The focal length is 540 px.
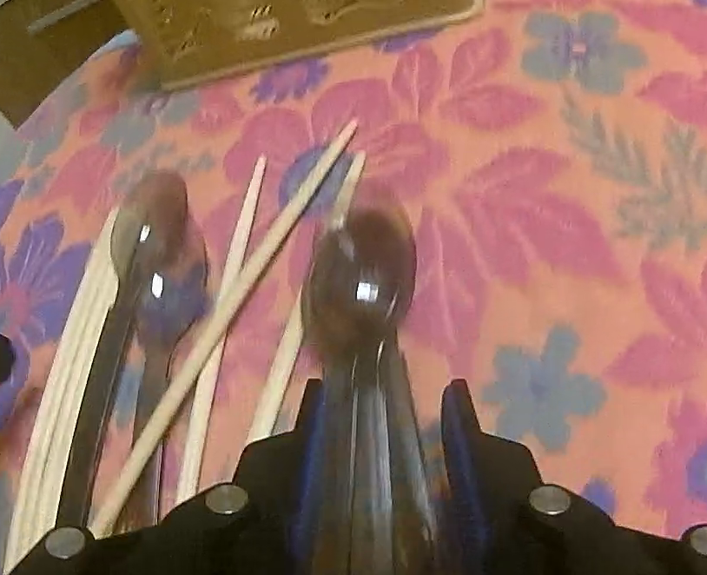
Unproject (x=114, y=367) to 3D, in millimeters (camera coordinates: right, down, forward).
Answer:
(-89, 30, 183)

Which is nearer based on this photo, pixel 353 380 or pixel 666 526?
pixel 666 526

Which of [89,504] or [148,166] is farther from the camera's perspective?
[148,166]

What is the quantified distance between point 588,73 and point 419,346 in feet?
0.465

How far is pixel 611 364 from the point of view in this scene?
13.9 cm

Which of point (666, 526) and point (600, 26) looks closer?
point (666, 526)

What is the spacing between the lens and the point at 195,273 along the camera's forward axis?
19.9cm

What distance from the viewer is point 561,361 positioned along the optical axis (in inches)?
5.65

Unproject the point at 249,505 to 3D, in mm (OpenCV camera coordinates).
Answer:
(-17, 35, 80)

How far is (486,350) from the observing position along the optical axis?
152mm

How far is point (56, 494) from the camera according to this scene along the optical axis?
0.539 feet

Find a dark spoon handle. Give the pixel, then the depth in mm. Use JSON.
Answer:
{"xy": [375, 488], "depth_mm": 136}

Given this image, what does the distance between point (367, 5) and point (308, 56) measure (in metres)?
0.041

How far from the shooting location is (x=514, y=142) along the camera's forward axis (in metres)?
0.190

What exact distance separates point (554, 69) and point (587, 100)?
24mm

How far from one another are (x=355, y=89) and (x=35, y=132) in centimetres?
23.7

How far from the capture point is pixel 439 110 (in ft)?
0.688

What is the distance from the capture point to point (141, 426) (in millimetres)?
170

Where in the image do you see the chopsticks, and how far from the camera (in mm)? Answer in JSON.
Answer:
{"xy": [227, 305], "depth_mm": 182}
